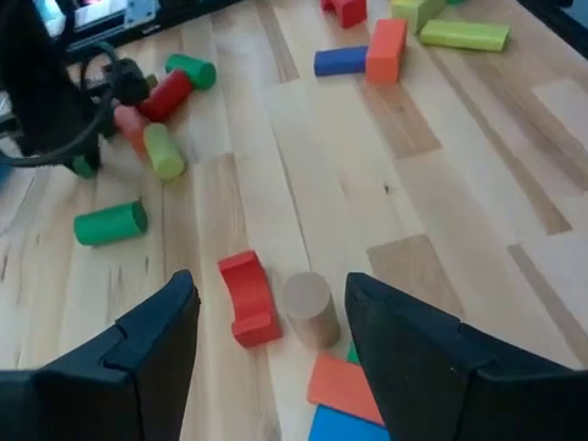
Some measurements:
1. Taking the green bar @ (456, 34) as the fixed target, in which direction, right or left, must the plain wooden cylinder travel within the frame?
right
2. For reaching the green bar @ (456, 34), does the plain wooden cylinder go up or down in the picture?
up
3. is the orange bar @ (387, 42) on the left or right of the robot's hand in this shot?
right
4. From what you can see on screen, is the plain wooden cylinder up or down from the orange bar @ (387, 42)?
down
5. is the green bar @ (456, 34) farther from the camera than the plain wooden cylinder or closer? one word please
farther
